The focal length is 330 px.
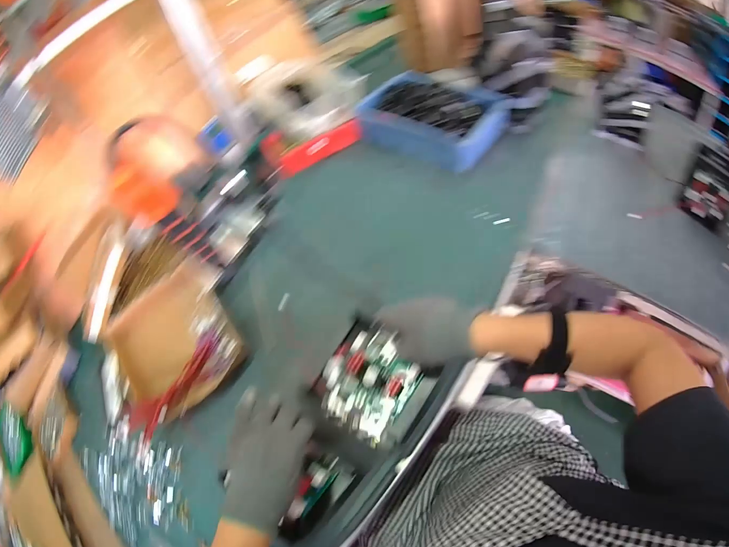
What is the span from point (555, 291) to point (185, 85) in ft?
3.736

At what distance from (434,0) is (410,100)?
12.32 inches

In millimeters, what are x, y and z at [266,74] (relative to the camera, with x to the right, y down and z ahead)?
(-245, -492, 687)

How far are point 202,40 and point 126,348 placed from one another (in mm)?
604

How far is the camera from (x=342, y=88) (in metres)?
0.731

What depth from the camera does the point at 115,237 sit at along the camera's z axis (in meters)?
0.545

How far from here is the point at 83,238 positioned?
1.761 feet

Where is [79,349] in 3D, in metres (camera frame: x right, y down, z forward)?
(-0.722, 0.201, 0.587)

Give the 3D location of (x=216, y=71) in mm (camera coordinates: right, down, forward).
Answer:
(-323, -436, 567)

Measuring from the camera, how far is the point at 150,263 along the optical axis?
602 mm

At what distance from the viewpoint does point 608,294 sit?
1.406 feet

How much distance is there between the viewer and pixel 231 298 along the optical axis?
555 mm

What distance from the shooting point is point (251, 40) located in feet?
2.408

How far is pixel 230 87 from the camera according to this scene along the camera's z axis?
62.8cm

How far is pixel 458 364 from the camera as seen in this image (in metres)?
0.421

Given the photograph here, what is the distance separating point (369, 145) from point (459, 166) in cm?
22.5

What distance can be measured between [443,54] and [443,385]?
790 mm
